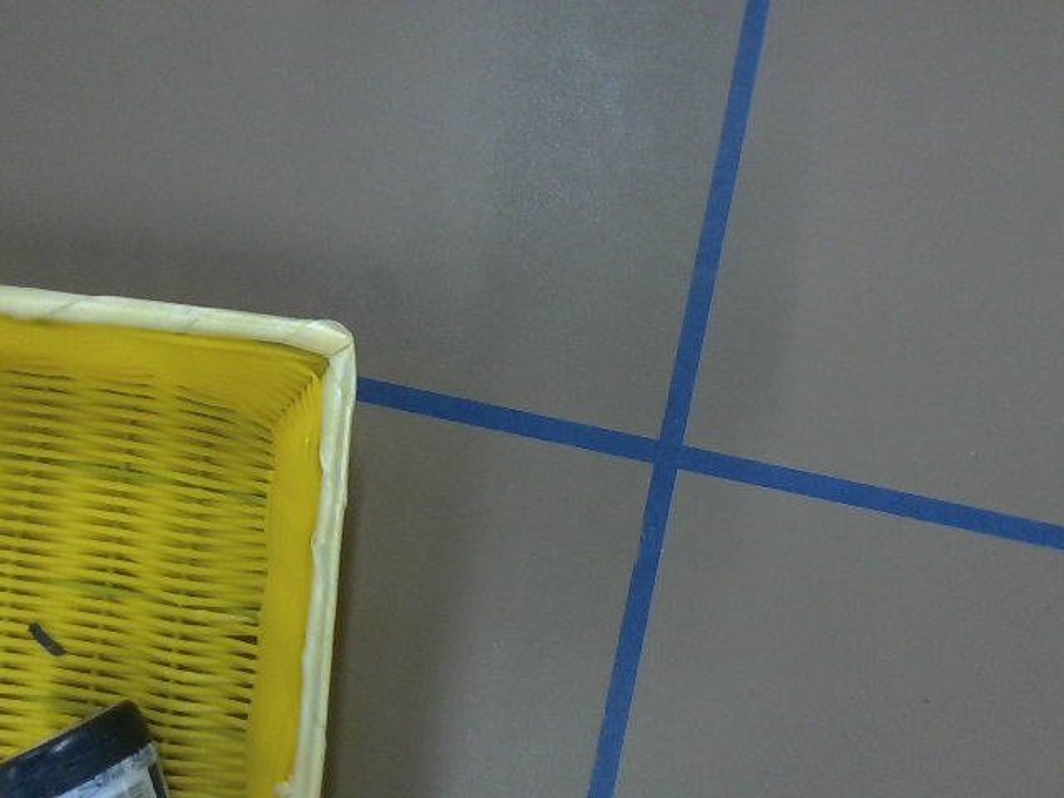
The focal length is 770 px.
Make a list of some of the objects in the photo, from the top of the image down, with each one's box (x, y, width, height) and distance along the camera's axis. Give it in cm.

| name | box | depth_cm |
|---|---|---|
| yellow plastic basket | [0, 288, 356, 510] | 29.7 |
| black cylindrical container | [0, 702, 168, 96] | 26.0 |

